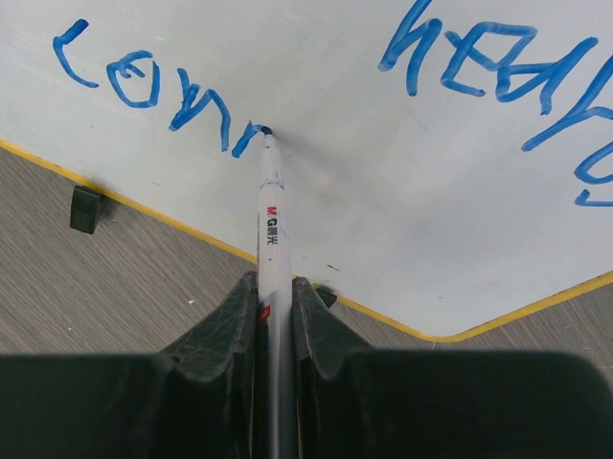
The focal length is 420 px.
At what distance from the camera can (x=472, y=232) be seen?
0.186 metres

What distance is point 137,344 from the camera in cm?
26.2

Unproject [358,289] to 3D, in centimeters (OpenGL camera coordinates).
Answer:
(3.0, -3.5, -24.2)

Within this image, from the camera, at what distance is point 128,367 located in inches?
1.30

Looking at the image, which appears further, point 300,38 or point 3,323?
point 3,323

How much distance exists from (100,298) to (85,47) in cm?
15.8

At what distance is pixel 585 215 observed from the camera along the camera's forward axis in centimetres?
16.4

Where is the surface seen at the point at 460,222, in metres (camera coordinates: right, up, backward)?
(0.066, 0.003, -0.183)

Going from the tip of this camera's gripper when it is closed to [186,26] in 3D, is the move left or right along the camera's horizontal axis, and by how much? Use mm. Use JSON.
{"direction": "left", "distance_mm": 30}

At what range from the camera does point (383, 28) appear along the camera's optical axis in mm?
126

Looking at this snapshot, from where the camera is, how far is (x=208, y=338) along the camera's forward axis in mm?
86

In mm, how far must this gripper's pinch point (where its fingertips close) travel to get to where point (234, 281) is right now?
124

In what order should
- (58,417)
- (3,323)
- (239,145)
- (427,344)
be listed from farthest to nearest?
1. (427,344)
2. (3,323)
3. (239,145)
4. (58,417)

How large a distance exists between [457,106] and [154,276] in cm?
20.0

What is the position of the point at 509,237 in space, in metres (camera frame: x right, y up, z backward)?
(0.087, -0.004, -0.183)

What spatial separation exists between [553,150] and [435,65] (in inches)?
2.07

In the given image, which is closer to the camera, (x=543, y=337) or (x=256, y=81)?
(x=256, y=81)

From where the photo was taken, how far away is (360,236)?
205 mm

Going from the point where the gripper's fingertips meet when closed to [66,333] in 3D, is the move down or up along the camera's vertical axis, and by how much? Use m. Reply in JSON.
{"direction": "down", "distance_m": 0.046}

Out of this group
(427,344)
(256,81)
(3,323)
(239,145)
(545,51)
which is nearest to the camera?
(545,51)

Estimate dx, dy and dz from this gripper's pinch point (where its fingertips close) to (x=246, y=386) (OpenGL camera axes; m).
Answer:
(-0.002, -0.013, 0.062)

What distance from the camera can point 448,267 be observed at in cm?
20.8

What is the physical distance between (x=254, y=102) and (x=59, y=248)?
0.551 feet

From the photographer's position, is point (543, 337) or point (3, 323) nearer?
point (3, 323)

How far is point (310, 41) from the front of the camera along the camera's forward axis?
0.438ft

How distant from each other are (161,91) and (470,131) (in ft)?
0.385

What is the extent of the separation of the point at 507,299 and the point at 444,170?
0.096 meters
